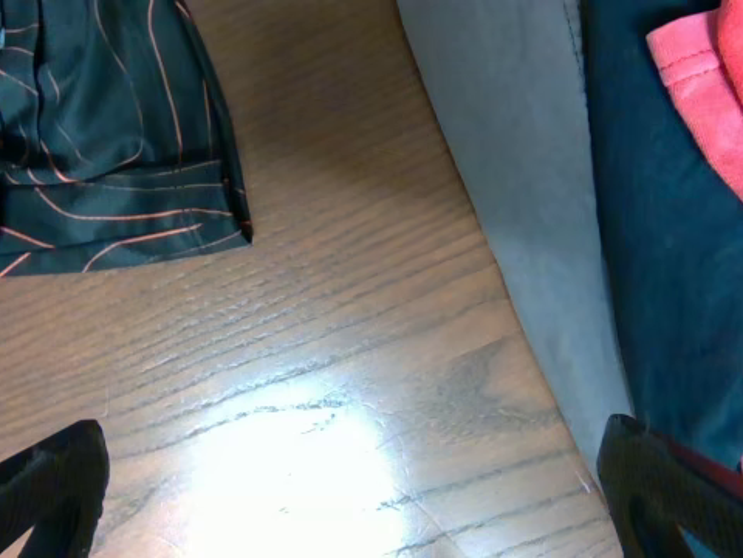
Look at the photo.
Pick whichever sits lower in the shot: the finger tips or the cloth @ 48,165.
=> The finger tips are lower in the shot.
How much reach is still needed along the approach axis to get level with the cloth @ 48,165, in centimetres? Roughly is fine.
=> About 13 centimetres along the axis.
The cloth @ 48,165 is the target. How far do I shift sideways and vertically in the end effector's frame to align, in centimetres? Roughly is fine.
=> Go 12 centimetres left and 3 centimetres up.
